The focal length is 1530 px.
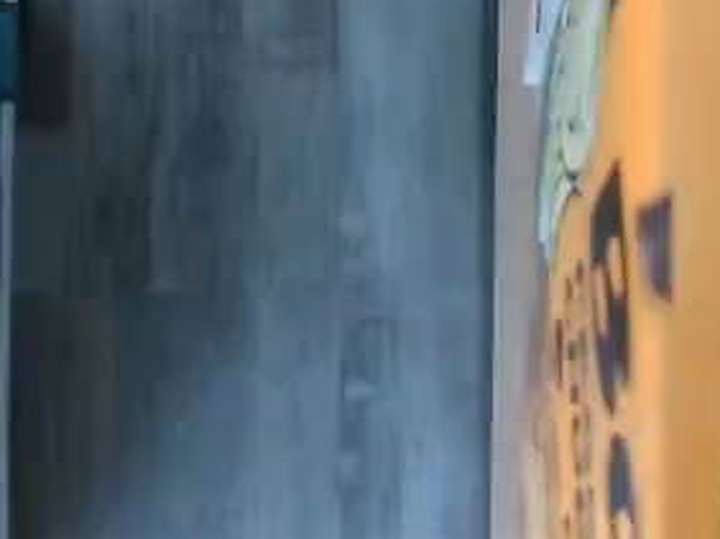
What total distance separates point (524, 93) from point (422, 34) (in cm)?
11.1

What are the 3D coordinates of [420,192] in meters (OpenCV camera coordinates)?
(0.040, -0.051, 1.024)

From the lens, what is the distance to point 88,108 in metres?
1.012

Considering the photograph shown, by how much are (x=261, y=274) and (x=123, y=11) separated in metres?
0.195

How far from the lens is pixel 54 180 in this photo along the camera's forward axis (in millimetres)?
1010

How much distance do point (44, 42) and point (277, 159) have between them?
0.168 m

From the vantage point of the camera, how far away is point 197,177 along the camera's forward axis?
3.331 ft

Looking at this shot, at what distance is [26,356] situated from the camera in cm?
100.8

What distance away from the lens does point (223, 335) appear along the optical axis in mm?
1015

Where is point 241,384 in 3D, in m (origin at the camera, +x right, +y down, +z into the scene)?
(-0.077, 0.074, 1.014)

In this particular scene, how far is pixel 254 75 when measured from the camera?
1018mm

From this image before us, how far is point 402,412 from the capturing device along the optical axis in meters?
1.020

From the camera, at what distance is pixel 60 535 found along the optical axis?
1008 mm

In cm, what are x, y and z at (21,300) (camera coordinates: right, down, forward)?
(-21.5, 1.9, 100.8)

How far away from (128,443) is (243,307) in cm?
11.2

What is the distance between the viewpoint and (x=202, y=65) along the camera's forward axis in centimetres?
101.7
